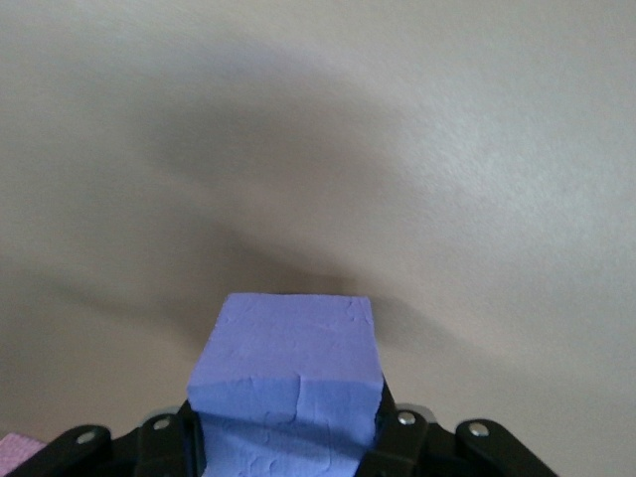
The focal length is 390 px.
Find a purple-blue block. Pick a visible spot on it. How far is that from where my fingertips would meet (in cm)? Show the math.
Where the fingertips would meet: pixel (295, 380), depth ~ 16.4 cm
Purple-blue block: pixel (288, 373), depth ~ 11.7 cm
Forward = object depth - fingertip depth = 11.7 - 16.4 = -4.7 cm
Right of the fingertips ~ 0.1 cm
Down from the fingertips ~ -1.9 cm
Distance = sqrt(forward**2 + right**2 + down**2) = sqrt((-4.7)**2 + 0.1**2 + (-1.9)**2) = 5.1 cm
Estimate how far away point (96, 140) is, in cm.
18.3
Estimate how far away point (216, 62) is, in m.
0.169
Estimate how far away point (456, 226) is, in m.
0.177
